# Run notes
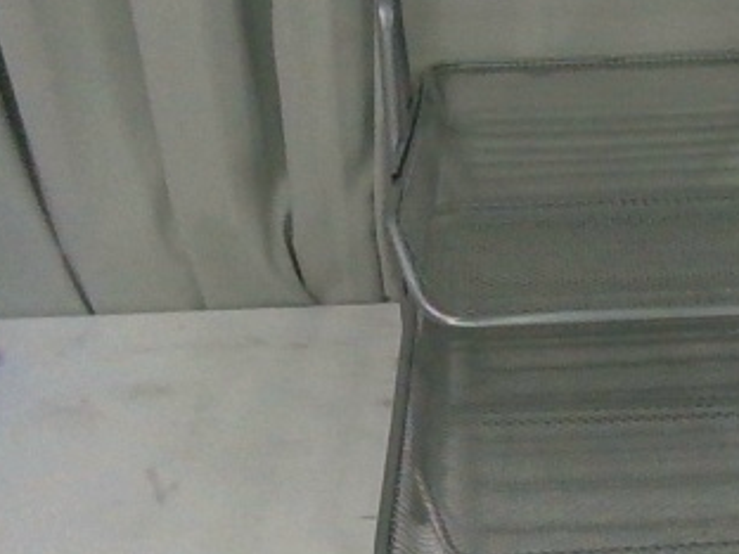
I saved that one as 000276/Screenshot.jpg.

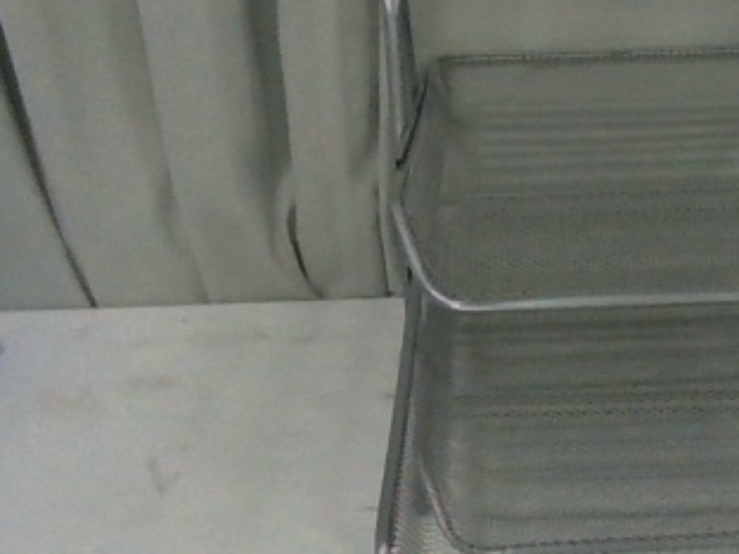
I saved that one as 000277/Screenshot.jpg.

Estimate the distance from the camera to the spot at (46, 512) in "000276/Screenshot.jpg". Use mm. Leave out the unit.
567
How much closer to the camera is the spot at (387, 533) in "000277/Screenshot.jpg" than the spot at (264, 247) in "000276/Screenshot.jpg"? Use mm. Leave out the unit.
412
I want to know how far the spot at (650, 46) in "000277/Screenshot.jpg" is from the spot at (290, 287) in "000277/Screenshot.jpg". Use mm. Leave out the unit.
319
